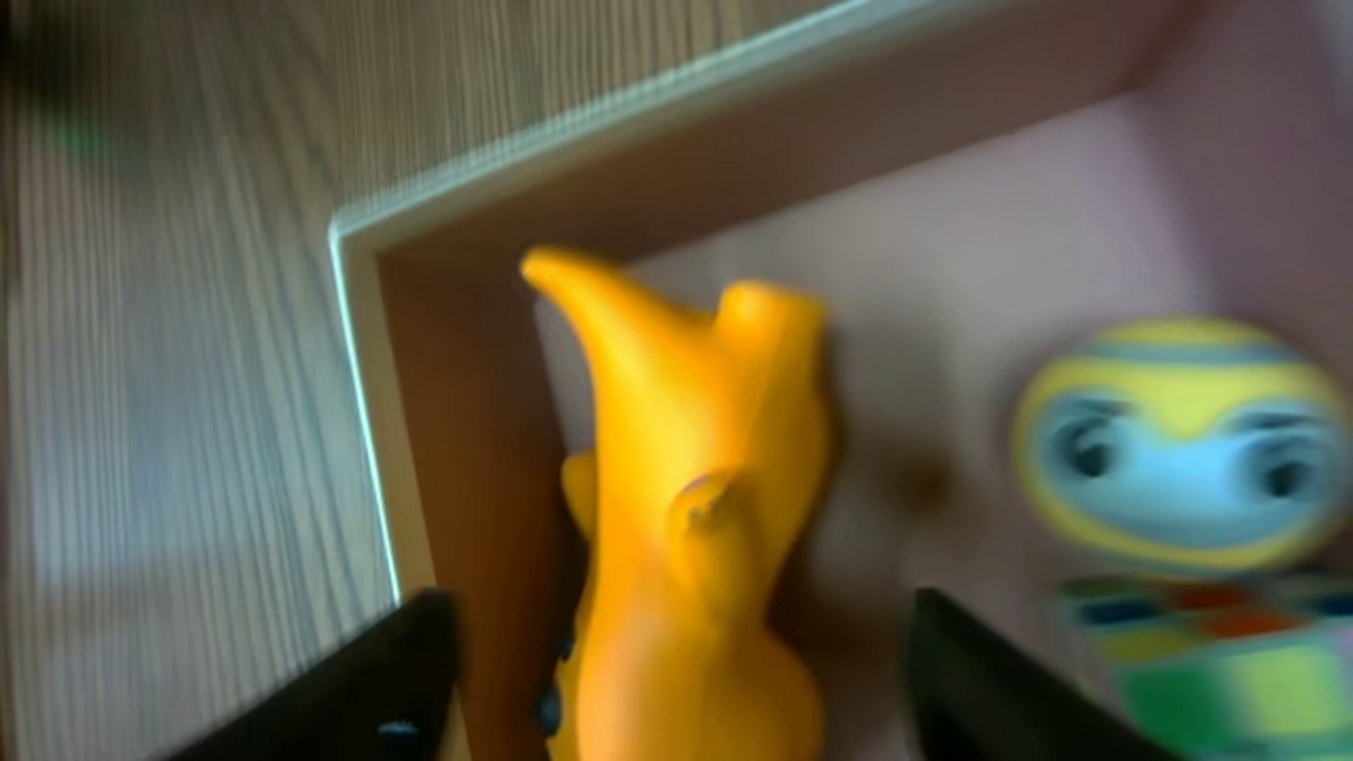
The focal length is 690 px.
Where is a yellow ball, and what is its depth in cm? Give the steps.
Position in the image: (1180, 447)
Endpoints: (1181, 320), (1181, 576)
Size in the image = 576 - 320 = 256 px
Physical size ≈ 5.3 cm
Distance from the camera = focal length * physical size / size in the image = 690 * 5.3 / 256 = 14.3 cm
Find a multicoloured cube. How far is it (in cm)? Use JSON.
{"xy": [1218, 658], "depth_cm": 12.9}
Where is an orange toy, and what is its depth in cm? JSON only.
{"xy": [688, 688], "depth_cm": 15.3}
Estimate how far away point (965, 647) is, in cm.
7.4
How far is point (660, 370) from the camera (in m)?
0.16
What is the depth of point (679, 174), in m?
0.17
